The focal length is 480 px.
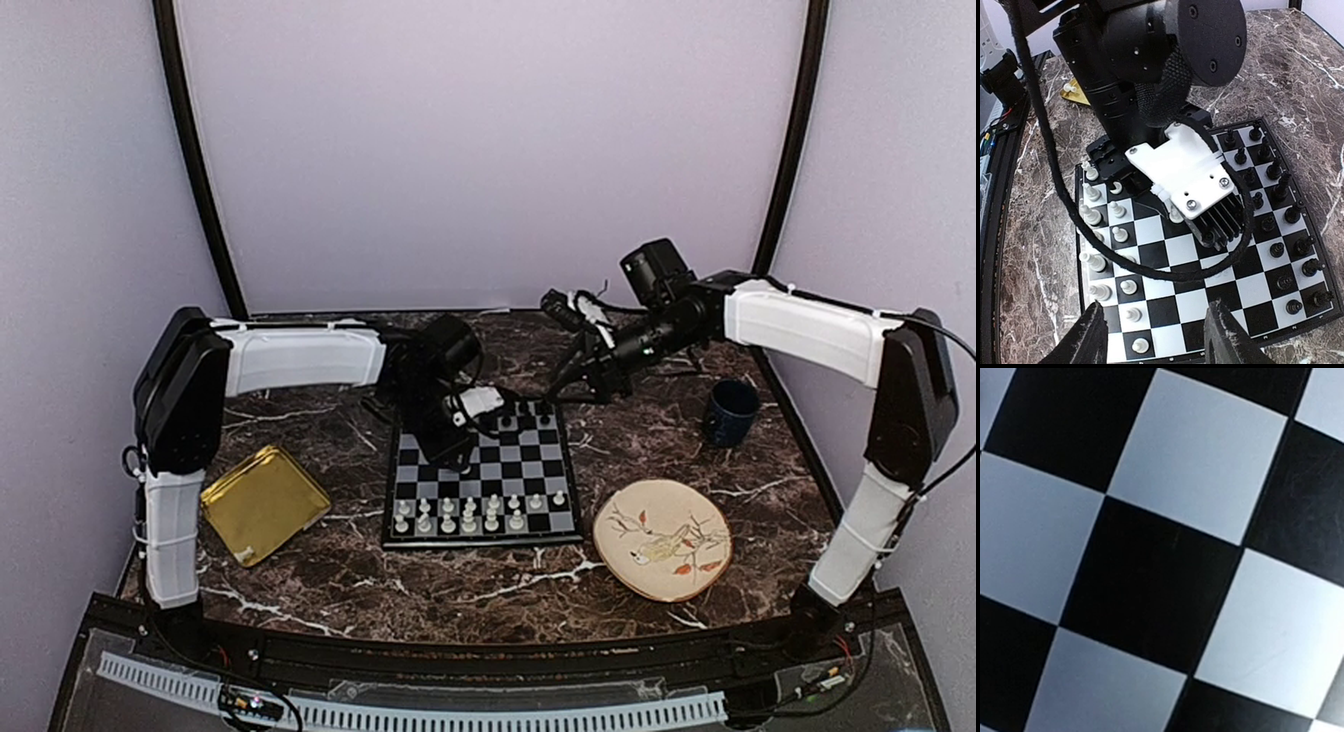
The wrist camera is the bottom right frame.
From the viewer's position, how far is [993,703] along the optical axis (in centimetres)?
10.8

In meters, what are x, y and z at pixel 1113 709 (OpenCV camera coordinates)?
(-0.011, 0.037, 0.107)

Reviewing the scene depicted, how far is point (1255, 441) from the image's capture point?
10.4 centimetres

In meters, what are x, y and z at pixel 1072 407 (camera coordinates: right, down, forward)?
(-0.020, -0.032, 0.105)

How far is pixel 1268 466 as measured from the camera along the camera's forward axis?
104 mm

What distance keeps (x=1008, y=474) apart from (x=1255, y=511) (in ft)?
0.185

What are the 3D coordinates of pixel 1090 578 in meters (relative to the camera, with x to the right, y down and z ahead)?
(-0.016, 0.006, 0.106)

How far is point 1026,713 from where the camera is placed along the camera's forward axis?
4.23 inches

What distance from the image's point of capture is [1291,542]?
105mm

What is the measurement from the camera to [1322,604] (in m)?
0.105

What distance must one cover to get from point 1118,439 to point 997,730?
0.075 metres

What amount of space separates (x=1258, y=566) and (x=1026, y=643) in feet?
0.183

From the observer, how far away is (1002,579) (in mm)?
106

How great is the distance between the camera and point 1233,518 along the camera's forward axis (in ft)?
0.344

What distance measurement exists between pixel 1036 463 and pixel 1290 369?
0.203 feet

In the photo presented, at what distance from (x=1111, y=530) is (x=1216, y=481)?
0.083 feet

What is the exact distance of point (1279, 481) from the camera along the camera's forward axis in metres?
0.104
